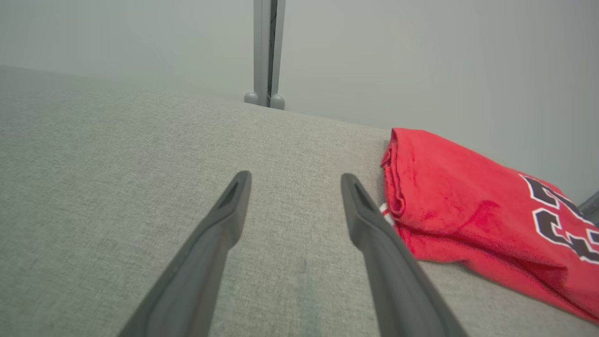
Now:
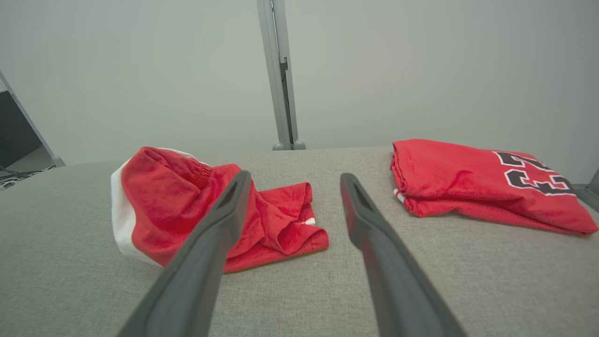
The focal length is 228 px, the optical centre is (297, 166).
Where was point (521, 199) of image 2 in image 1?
[561, 269]
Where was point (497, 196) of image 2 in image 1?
[530, 255]
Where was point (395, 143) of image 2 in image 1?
[395, 130]
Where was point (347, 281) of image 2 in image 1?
out of view
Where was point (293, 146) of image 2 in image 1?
[270, 100]
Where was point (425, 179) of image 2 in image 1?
[430, 202]
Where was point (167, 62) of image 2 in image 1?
out of view
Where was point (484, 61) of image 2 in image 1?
[521, 52]
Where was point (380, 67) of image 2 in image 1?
[399, 24]
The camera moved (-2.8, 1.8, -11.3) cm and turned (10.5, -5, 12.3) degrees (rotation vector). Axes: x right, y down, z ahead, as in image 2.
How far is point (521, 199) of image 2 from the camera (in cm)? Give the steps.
Match in image 1: (561, 269)
Lens distortion: too large to triangulate
Depth by eye: about 22.9 cm
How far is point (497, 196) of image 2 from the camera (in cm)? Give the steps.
Match in image 1: (530, 255)
Lens distortion: too large to triangulate
Depth by eye: about 23.8 cm
